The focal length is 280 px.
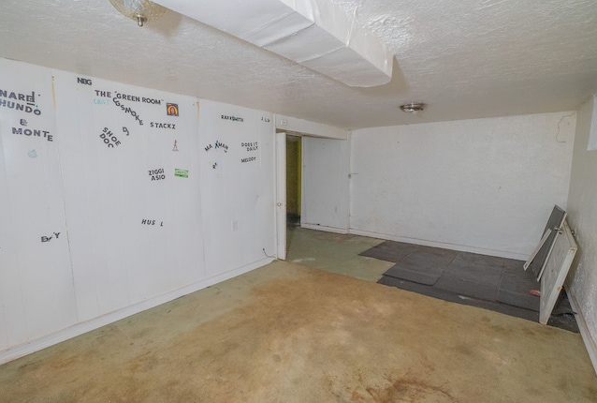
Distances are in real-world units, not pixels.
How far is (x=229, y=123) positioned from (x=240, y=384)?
103 inches

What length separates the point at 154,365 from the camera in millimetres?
1898

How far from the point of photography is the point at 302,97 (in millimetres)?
2912

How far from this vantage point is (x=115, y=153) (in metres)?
2.40

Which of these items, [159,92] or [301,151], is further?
[301,151]

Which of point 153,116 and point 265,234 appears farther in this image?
point 265,234

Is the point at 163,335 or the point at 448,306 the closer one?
the point at 163,335

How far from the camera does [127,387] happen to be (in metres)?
1.71

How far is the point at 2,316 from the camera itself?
1.93m

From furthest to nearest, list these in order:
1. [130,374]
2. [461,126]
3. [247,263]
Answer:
1. [461,126]
2. [247,263]
3. [130,374]

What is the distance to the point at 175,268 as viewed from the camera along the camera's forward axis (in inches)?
114

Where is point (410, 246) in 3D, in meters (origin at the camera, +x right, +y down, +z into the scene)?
(1.91, 0.78, 4.74)

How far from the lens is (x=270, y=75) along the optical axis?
7.13ft

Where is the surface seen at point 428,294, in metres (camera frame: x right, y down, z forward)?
(1.38, 0.99, 2.95)

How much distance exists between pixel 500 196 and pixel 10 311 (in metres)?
5.51

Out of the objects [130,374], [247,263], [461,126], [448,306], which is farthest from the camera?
[461,126]

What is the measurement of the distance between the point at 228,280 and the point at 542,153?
4.46m

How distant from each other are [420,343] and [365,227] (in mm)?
3503

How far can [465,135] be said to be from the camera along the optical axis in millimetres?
4296

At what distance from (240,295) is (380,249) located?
258 centimetres

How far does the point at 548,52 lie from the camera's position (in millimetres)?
1705

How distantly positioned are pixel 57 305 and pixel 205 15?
7.87 feet

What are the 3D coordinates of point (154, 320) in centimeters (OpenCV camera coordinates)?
(-129, 106, 248)
